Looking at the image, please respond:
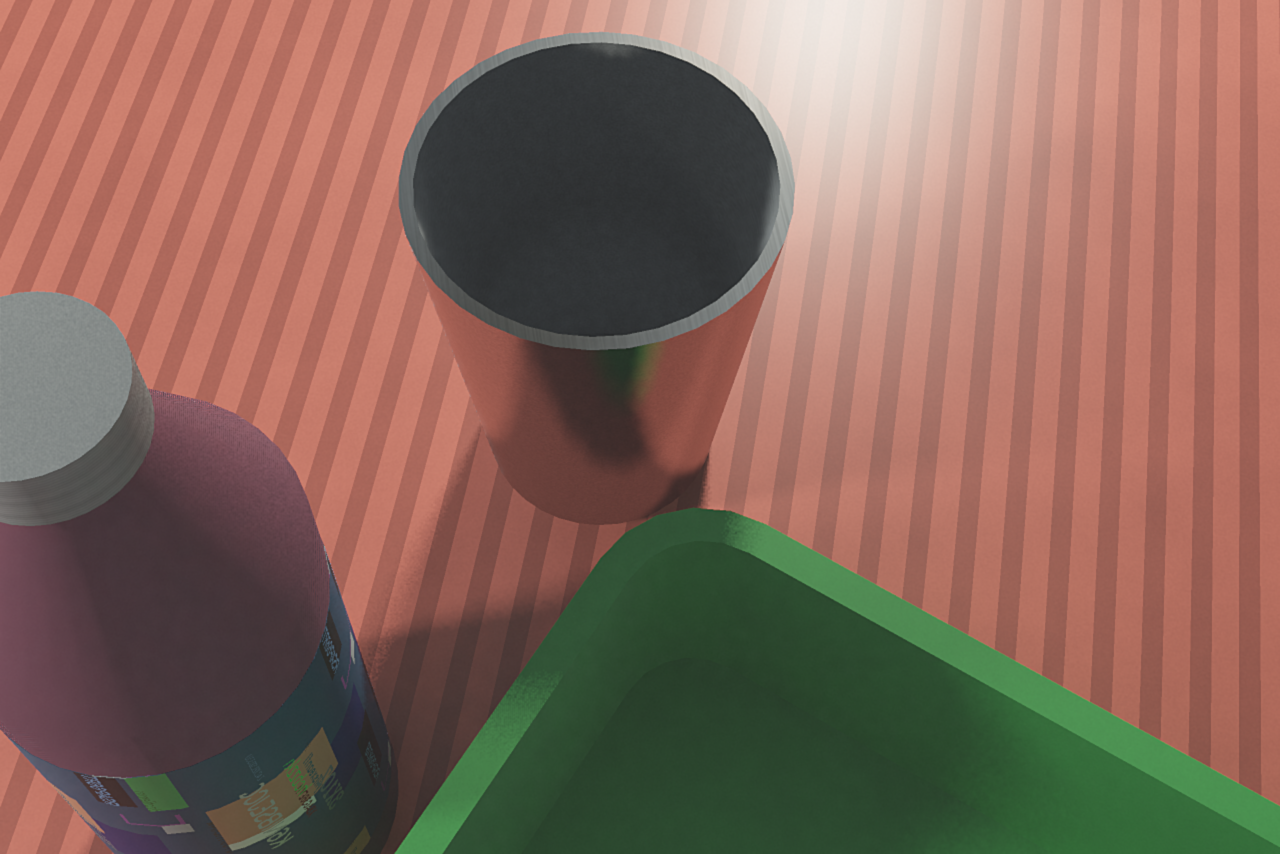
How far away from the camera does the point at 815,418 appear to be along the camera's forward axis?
44.0 centimetres

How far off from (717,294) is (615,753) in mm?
109

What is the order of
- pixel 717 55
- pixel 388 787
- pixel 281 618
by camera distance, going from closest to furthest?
pixel 281 618
pixel 388 787
pixel 717 55

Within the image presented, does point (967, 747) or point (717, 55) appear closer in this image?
point (967, 747)

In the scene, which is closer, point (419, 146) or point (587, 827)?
point (419, 146)

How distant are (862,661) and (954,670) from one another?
0.085ft

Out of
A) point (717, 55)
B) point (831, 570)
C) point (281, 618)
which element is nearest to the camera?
point (281, 618)

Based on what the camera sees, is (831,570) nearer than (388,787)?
Yes

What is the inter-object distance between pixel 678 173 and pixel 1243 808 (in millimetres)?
180

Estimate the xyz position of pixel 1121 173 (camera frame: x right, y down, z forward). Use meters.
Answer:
(0.134, -0.071, 0.480)

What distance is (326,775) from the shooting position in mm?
324

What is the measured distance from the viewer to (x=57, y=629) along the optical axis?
0.253 meters

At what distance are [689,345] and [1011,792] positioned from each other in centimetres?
12.1

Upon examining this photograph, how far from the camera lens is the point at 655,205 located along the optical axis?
15.96 inches

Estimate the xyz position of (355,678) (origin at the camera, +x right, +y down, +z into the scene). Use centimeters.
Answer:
(-5.4, 4.8, 32.6)

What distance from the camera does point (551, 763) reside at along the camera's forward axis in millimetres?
364

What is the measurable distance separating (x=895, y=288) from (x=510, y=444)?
125 mm

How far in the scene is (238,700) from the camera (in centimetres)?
27.3

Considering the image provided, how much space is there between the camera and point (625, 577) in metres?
0.345

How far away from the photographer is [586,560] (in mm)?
420

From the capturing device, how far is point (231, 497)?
10.42 inches

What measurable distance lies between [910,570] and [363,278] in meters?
0.163

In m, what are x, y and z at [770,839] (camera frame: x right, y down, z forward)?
(0.029, 0.092, 0.383)
